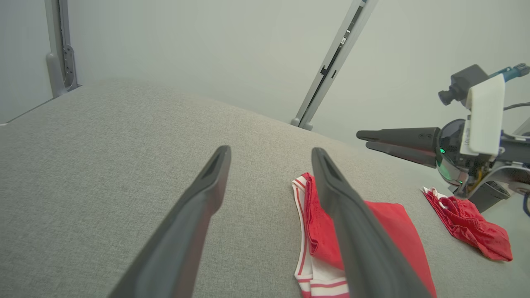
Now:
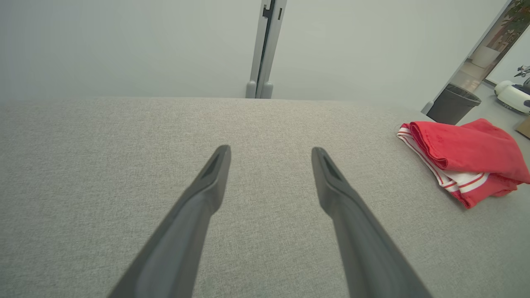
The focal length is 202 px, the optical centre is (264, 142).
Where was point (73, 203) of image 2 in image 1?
[188, 144]
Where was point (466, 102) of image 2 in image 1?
[495, 193]
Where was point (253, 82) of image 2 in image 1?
[297, 119]
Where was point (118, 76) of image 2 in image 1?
[200, 87]
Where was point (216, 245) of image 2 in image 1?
[265, 195]
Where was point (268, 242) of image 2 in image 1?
[297, 206]
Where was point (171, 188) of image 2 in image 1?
[243, 157]
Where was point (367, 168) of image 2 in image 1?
[377, 195]
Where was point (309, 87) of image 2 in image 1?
[343, 137]
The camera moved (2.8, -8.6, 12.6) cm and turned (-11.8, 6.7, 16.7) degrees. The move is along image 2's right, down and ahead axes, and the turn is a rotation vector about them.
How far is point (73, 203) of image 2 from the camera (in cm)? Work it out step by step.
In image 1: (188, 144)
Lens distortion: too large to triangulate
Estimated depth ≈ 20.5 cm
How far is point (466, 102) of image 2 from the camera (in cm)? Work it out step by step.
In image 1: (495, 193)
Lens distortion: too large to triangulate
Estimated depth ≈ 101.5 cm
